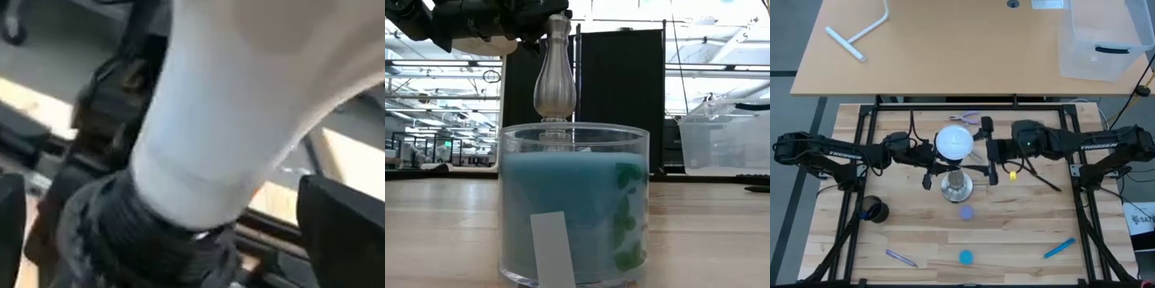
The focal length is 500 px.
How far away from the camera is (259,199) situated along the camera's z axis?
0.77m

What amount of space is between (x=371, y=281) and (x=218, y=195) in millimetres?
44

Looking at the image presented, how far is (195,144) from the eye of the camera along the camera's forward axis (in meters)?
0.12

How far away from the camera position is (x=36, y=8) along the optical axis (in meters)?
2.63

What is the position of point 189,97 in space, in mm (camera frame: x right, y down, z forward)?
(-1, -10, 108)

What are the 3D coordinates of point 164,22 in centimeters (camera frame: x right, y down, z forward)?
(-1.9, -8.2, 32.9)

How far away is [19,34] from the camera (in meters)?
2.29

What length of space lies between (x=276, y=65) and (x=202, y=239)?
0.185 ft

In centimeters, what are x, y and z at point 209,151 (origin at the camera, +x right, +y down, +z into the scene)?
(0.3, 0.1, 11.5)

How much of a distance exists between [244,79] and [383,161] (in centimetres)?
102.1

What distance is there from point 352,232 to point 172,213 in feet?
0.16

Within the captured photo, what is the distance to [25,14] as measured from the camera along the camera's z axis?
2515 millimetres

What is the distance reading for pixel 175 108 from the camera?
11.2 centimetres

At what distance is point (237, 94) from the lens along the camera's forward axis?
0.10 metres

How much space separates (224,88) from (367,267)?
41mm

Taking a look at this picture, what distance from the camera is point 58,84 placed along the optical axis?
7.104ft

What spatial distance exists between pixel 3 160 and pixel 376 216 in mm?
192

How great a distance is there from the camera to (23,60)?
86.21 inches
